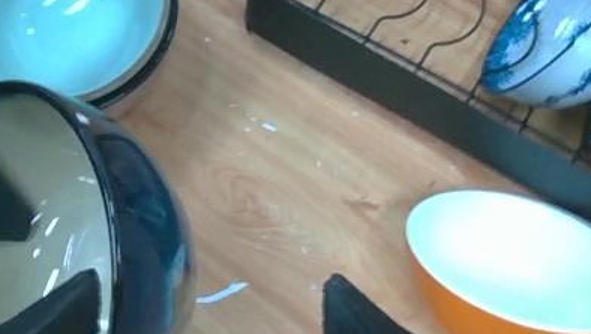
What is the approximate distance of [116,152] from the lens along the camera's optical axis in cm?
18.3

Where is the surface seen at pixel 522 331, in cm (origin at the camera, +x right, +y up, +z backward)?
(9.9, -7.3, -29.1)

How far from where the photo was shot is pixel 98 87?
0.322 meters

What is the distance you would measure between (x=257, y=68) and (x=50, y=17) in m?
0.128

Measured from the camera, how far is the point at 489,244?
0.383 meters

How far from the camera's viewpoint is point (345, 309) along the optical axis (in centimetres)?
12.1

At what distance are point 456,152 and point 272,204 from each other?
121mm

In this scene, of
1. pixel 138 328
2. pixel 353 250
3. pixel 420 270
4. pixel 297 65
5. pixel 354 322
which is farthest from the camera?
pixel 297 65

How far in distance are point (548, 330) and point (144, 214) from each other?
0.642 feet

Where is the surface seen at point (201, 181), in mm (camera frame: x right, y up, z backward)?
(-57, -9, -386)

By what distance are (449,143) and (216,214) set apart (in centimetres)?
14.2

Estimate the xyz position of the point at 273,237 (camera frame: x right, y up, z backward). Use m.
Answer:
(-0.014, -0.042, -0.382)

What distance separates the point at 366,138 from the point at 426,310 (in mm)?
110

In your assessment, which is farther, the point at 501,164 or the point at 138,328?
the point at 501,164

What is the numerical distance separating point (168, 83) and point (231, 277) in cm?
12.8

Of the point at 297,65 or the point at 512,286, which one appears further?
the point at 297,65

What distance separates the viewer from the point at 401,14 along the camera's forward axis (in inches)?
17.15

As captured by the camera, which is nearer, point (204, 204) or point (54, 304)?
point (54, 304)

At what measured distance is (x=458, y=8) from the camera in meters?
0.442

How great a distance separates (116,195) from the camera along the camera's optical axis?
0.167 metres

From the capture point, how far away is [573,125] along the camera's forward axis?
42.6cm

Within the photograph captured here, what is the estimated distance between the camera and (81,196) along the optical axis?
0.724 feet

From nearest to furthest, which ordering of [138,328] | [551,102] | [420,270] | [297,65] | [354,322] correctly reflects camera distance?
[354,322], [138,328], [420,270], [551,102], [297,65]
